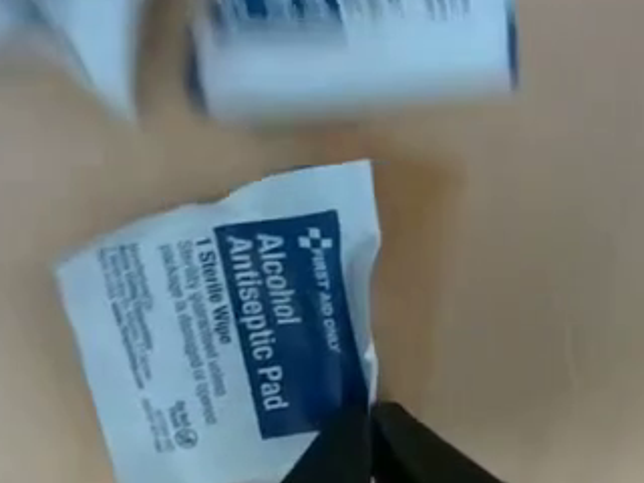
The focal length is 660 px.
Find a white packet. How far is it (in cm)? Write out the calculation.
Pixel: (216, 296)
Endpoints: (90, 384), (369, 300)
Size in pixels = √((369 - 90)² + (384 - 300)²) = 291 px
True size ≈ 4.4 cm
Distance = focal length × true size / size in pixels = 660 × 4.4 / 291 = 10.0 cm
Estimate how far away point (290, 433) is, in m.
0.101
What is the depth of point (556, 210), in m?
0.090
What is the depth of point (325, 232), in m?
0.091
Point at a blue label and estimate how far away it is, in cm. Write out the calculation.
Pixel: (282, 264)
Endpoints: (239, 333), (348, 315)
Size in pixels = √((348 - 239)² + (333 - 315)²) = 110 px
True size ≈ 1.6 cm
Distance = focal length × true size / size in pixels = 660 × 1.6 / 110 = 9.6 cm
